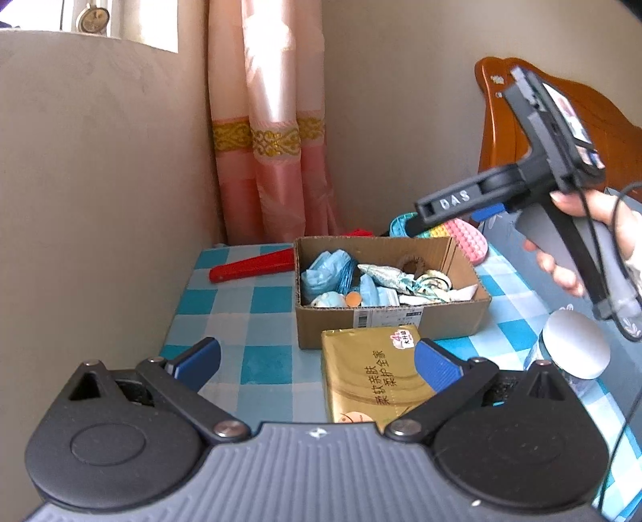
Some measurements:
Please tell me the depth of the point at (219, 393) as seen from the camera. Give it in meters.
0.283 m.
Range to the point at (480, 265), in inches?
18.8 in.
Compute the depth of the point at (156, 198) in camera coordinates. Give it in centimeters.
33.7 cm.
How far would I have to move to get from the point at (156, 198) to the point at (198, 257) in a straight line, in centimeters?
17.6 cm.
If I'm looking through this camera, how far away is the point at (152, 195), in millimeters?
325 mm.
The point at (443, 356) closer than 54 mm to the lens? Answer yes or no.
No.
